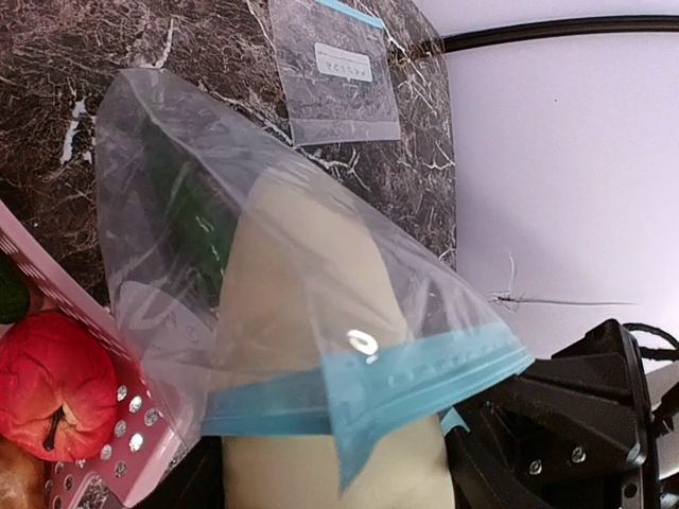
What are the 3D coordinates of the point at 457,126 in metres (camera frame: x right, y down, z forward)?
(0.292, -0.295, 0.764)

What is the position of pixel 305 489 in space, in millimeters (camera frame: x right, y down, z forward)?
(-5, 48, 64)

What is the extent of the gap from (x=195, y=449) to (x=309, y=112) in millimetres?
310

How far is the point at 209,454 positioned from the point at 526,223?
2.505 feet

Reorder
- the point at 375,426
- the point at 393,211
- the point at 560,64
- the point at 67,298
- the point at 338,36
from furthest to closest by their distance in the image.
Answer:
the point at 560,64, the point at 393,211, the point at 338,36, the point at 67,298, the point at 375,426

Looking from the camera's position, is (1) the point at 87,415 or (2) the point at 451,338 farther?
(1) the point at 87,415

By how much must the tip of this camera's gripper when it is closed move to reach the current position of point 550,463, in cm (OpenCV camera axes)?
(8.5, 2.9, 1.7)

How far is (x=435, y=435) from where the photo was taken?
7.8 cm

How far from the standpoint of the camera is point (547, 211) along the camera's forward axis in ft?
2.164

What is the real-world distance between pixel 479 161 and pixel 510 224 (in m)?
0.154

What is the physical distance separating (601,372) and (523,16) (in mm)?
821

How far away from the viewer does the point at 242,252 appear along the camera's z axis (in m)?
0.096

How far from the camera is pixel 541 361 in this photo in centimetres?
10.9

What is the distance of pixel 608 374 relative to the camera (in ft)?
0.352

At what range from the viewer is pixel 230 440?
0.076 metres

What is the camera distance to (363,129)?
40.7cm

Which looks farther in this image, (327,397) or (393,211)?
(393,211)

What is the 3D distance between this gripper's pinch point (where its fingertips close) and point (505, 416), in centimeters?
7.9

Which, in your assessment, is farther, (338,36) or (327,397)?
(338,36)

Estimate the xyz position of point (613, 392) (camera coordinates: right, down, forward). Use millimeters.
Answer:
(108, 52, 102)

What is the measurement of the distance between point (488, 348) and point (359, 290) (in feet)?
0.136

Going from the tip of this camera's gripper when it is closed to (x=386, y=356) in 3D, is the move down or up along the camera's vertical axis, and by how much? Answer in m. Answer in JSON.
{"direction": "up", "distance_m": 0.031}

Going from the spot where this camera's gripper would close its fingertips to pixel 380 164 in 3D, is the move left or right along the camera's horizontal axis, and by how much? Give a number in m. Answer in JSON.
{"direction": "right", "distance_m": 0.060}

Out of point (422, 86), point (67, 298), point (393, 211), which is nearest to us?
point (67, 298)

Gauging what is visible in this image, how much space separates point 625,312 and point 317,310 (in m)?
0.778

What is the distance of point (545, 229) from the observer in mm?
665

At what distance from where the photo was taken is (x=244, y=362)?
8.3cm
